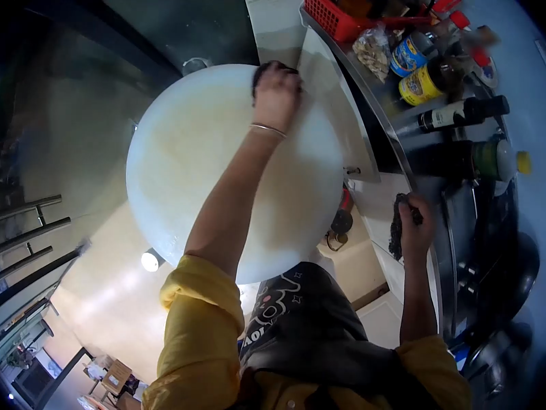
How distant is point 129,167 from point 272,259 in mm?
339

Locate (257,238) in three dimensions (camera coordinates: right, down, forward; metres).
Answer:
(-0.029, 0.061, 0.384)

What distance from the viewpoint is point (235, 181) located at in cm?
26.0

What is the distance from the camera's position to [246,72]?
0.323 meters

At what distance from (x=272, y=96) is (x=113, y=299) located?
195.5 centimetres

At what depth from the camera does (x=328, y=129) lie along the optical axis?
0.353m

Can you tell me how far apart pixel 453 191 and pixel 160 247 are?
0.684 m

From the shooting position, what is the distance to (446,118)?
268 millimetres

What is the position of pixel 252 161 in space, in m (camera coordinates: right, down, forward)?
(-0.027, -0.057, 0.272)

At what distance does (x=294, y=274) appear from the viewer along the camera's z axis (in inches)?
26.58

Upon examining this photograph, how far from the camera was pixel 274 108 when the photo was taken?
0.273 meters

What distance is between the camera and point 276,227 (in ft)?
1.242

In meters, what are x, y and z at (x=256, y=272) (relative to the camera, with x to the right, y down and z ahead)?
(-0.032, 0.130, 0.391)

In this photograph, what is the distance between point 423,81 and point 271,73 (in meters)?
0.273

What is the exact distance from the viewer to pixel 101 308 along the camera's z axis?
4.384ft

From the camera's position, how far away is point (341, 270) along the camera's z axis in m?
1.224
